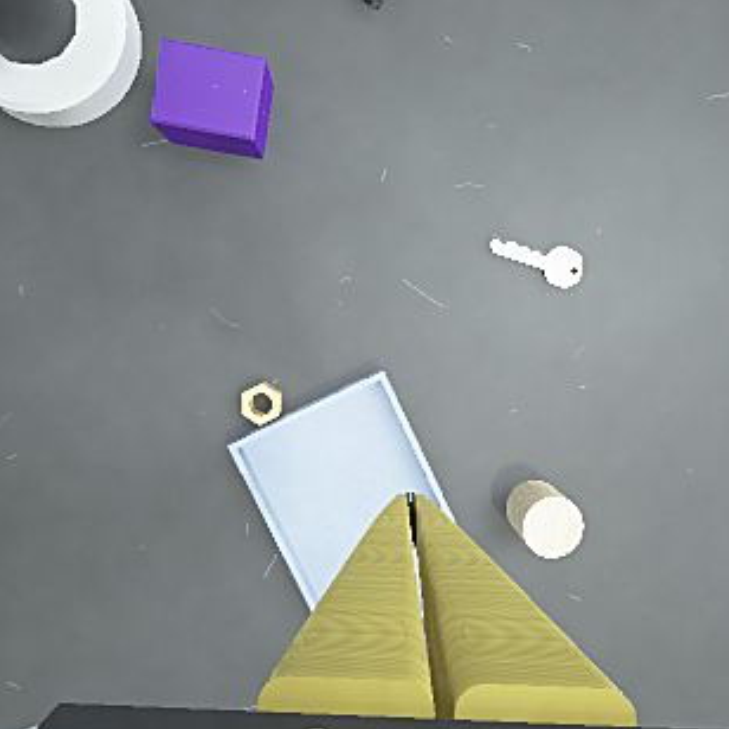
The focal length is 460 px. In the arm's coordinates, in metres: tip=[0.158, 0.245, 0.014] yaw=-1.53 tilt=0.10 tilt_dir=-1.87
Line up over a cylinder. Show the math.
Cylinder: at (545, 519)
Going straight down, the gripper lands at: (386, 441)
Gap right in the picture: about 0.083 m
Gap up in the picture: about -0.036 m
Picture right, in the arm's axes = (cos(yaw), sin(yaw)) = (cos(-1.53), sin(-1.53)) = (0.041, -0.999)
Picture up, in the arm's axes = (-sin(yaw), cos(yaw)) = (0.999, 0.041)
Move = gap right * picture right + gap up * picture up = 0.083 * (0.041, -0.999) + (-0.036) * (0.999, 0.041) = (-0.033, -0.084) m
New position = tip + move = (0.158, 0.245) + (-0.033, -0.084) = (0.125, 0.161) m
Distance to move = sqrt((-0.033)^2 + (-0.084)^2) = 0.090 m
Lined up to begin with (within 0.02 m)? 0.090 >= 0.02, so no
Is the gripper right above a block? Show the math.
Block: at (211, 98)
Going straight down, the gripper lands at: (386, 441)
Gap right in the picture: about -0.088 m
Gap up in the picture: about 0.173 m
Picture right, in the arm's axes = (cos(yaw), sin(yaw)) = (cos(-1.53), sin(-1.53)) = (0.041, -0.999)
Picture up, in the arm's axes = (-sin(yaw), cos(yaw)) = (0.999, 0.041)
Move = gap right * picture right + gap up * picture up = -0.088 * (0.041, -0.999) + 0.173 * (0.999, 0.041) = (0.169, 0.095) m
New position = tip + move = (0.158, 0.245) + (0.169, 0.095) = (0.327, 0.340) m
Distance to move = sqrt(0.169^2 + 0.095^2) = 0.194 m
Lined up (within 0.02 m)? 0.194 >= 0.02, so no
